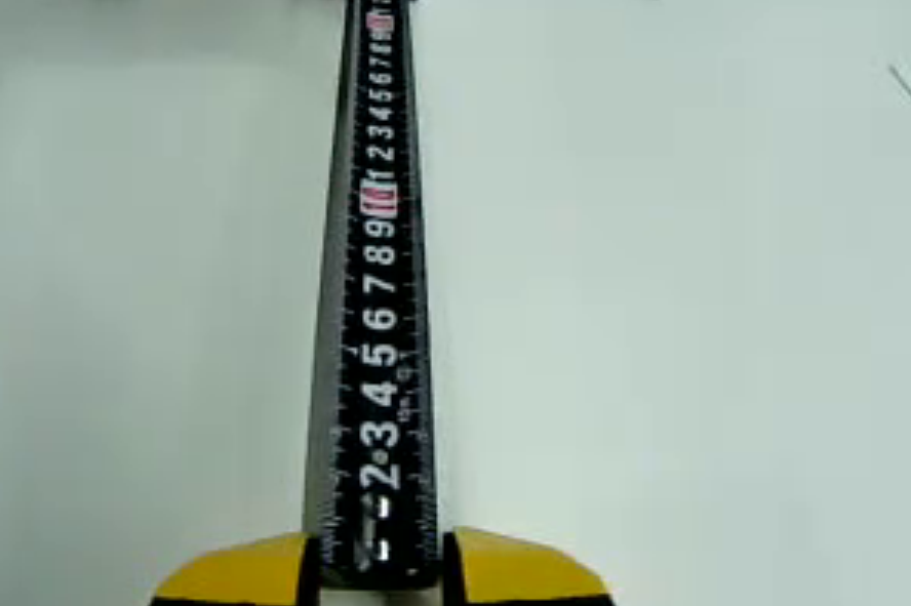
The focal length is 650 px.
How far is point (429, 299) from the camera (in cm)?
17.7
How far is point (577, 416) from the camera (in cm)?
15.6
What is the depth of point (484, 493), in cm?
14.1
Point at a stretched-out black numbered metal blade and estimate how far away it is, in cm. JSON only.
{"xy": [373, 512], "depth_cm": 12.1}
